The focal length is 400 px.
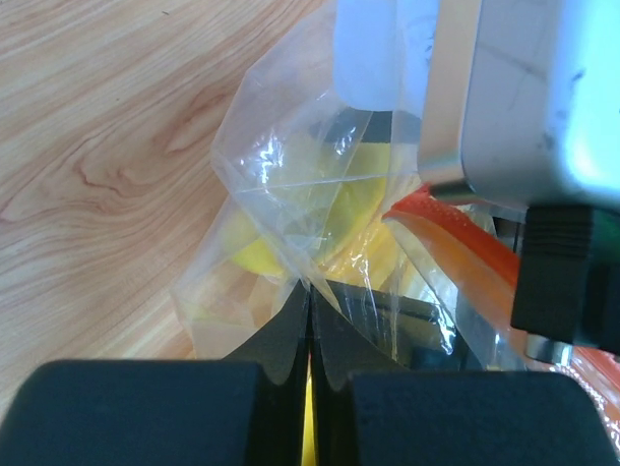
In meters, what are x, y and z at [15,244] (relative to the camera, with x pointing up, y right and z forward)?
(-0.006, -0.141, 0.188)

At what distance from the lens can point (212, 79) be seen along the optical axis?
22.7cm

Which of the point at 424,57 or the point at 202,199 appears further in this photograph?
the point at 202,199

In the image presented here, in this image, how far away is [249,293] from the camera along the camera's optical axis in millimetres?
252

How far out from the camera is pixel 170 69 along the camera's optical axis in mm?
215

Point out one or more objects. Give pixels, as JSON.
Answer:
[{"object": "yellow oval fruit", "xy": [270, 251]}]

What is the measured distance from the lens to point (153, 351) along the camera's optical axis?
0.224 m

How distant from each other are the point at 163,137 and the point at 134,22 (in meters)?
0.059

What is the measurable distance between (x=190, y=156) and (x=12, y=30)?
9.5 cm

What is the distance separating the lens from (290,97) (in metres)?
0.252

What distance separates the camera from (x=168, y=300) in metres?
0.226

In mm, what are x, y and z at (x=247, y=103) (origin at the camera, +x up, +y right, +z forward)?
(78, -38, 239)

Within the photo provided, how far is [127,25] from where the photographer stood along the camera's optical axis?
20.3 centimetres

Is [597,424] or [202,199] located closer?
[597,424]

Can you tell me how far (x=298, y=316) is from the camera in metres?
0.104

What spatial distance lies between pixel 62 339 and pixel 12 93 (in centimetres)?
12.1

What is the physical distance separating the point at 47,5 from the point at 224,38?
0.279 ft

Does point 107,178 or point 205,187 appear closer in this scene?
point 107,178
